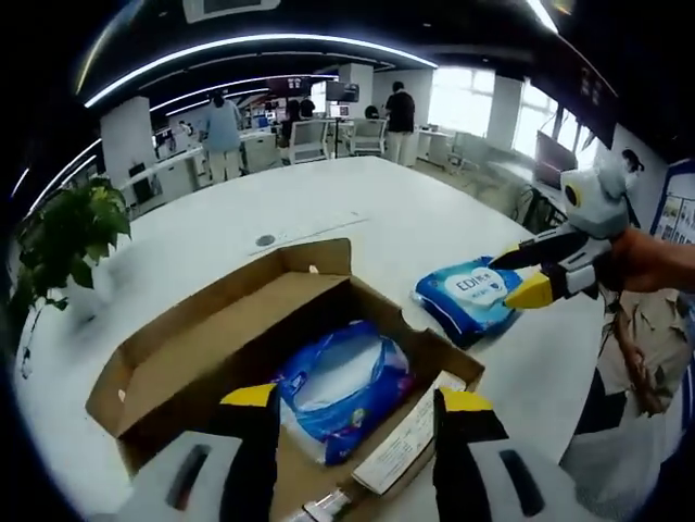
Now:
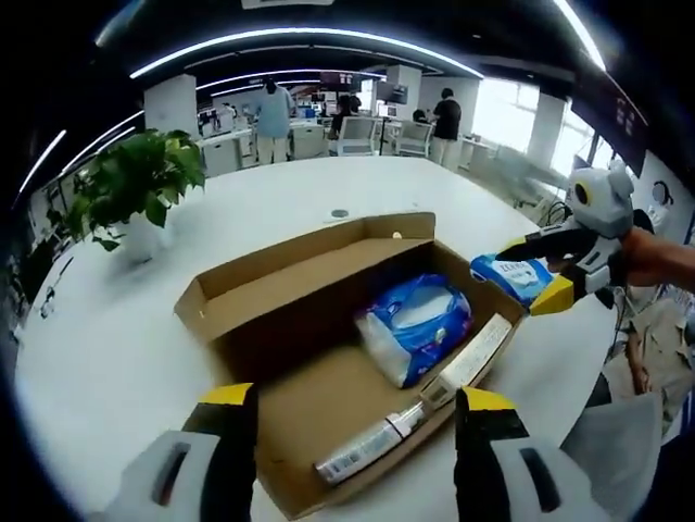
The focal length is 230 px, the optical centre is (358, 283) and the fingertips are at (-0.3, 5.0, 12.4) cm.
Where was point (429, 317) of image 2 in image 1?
[342, 393]
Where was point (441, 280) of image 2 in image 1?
[368, 327]
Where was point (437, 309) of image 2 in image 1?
[357, 376]
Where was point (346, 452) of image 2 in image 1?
out of view
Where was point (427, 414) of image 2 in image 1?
[353, 500]
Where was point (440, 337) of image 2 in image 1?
[358, 420]
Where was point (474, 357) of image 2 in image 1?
[402, 447]
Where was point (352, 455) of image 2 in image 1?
out of view
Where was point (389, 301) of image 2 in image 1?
[295, 371]
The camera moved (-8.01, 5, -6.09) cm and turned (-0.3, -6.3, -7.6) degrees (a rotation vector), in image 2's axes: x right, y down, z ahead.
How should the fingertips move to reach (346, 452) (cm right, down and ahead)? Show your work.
In image 1: out of view, so can't triangulate
Estimated depth ~ 15.4 cm
Right of the camera ~ -0.9 cm
Down from the camera ~ 14.1 cm
From the fingertips = (right, down, depth) - fingertips = (-0.9, 14.1, 15.4) - (-0.3, 5.0, 12.4) = (-0.6, 9.1, 3.0) cm
Between the fingers? no
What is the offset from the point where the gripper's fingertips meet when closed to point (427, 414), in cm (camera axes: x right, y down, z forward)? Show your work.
In image 1: (353, 500)
Lens distortion: too large to triangulate
Estimated depth ~ 19.1 cm
Right of the camera ~ 6.8 cm
Down from the camera ~ 12.8 cm
From the fingertips = (right, down, depth) - fingertips = (6.8, 12.8, 19.1) - (-0.3, 5.0, 12.4) = (7.1, 7.8, 6.7) cm
Between the fingers? no
